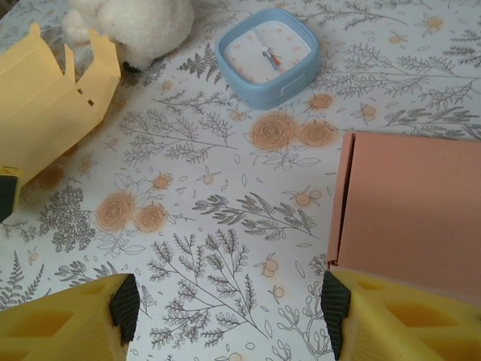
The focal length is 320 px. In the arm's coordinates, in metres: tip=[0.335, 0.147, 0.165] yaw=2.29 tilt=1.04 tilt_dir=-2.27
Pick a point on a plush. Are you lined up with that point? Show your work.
Plush: pixel (119, 2)
Going straight down, the gripper lands at: (287, 334)
Error right in the picture ≈ -0.127 m
Error up in the picture ≈ 0.308 m
Picture right, in the arm's axes = (cos(yaw), sin(yaw)) = (cos(2.29), sin(2.29)) = (-0.659, 0.752)
Picture up, in the arm's axes = (-sin(yaw), cos(yaw)) = (-0.752, -0.659)
Move = error right · picture right + error up · picture up = -0.127 · (-0.659, 0.752) + 0.308 · (-0.752, -0.659) = (-0.148, -0.298) m
New position = tip + move = (0.335, 0.147) + (-0.148, -0.298) = (0.187, -0.151) m
Distance to move = √((-0.148)² + (-0.298)²) = 0.333 m
Lined up (within 0.02 m)? 0.333 ≥ 0.02, so no
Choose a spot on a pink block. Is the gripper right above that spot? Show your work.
Pink block: pixel (411, 199)
Going straight down, the gripper lands at: (287, 334)
Error right in the picture ≈ 0.092 m
Error up in the picture ≈ 0.068 m
Picture right, in the arm's axes = (cos(yaw), sin(yaw)) = (cos(2.29), sin(2.29)) = (-0.659, 0.752)
Picture up, in the arm's axes = (-sin(yaw), cos(yaw)) = (-0.752, -0.659)
Move = error right · picture right + error up · picture up = 0.092 · (-0.659, 0.752) + 0.068 · (-0.752, -0.659) = (-0.112, 0.024) m
New position = tip + move = (0.335, 0.147) + (-0.112, 0.024) = (0.223, 0.171) m
Distance to move = √((-0.112)² + 0.024²) = 0.115 m
Lined up (within 0.02 m)? 0.115 ≥ 0.02, so no
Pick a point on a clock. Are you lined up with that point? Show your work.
Clock: pixel (265, 54)
Going straight down, the gripper lands at: (287, 334)
Error right in the picture ≈ 0.013 m, after correcting for the viewing angle (in raw pixels, the point is left of the landing spot)
Error up in the picture ≈ 0.244 m
Picture right, in the arm's axes = (cos(yaw), sin(yaw)) = (cos(2.29), sin(2.29)) = (-0.659, 0.752)
Picture up, in the arm's axes = (-sin(yaw), cos(yaw)) = (-0.752, -0.659)
Move = error right · picture right + error up · picture up = 0.013 · (-0.659, 0.752) + 0.244 · (-0.752, -0.659) = (-0.192, -0.151) m
New position = tip + move = (0.335, 0.147) + (-0.192, -0.151) = (0.143, -0.004) m
Distance to move = √((-0.192)² + (-0.151)²) = 0.244 m
Lined up (within 0.02 m)? 0.244 ≥ 0.02, so no
